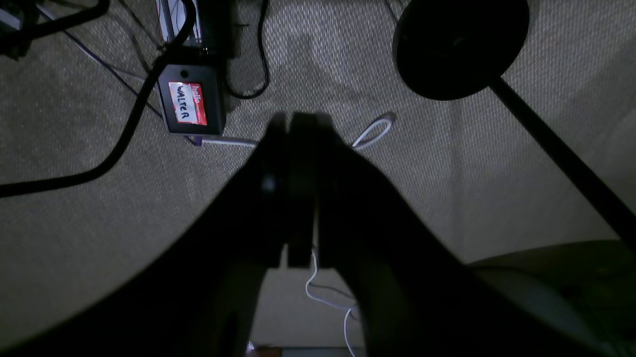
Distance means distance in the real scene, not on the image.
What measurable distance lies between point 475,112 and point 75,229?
0.66 m

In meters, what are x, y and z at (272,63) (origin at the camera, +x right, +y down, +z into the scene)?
(-0.057, -0.146, 0.445)

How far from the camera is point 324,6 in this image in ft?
1.33

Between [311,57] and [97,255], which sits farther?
[97,255]

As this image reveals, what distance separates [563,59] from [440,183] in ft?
0.78

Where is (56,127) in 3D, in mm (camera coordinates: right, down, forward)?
(-354, -70, 466)

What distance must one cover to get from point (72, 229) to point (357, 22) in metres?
0.56

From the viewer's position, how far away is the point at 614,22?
44.6 centimetres

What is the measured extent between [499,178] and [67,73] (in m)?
0.64

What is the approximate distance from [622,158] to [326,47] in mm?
524

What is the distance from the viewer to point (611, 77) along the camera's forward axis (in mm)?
494

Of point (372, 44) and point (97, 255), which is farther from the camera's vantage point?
point (97, 255)

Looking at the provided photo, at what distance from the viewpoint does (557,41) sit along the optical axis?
456mm

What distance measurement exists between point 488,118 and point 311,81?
0.866 feet

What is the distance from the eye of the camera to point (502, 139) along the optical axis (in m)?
0.54

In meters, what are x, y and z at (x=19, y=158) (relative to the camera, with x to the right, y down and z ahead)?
(-0.431, -0.029, 0.494)

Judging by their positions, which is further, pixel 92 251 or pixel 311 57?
pixel 92 251

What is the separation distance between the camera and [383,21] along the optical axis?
1.385 feet

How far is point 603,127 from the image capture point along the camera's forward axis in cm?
54.5

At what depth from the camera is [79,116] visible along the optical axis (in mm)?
458

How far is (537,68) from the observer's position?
47.7 cm
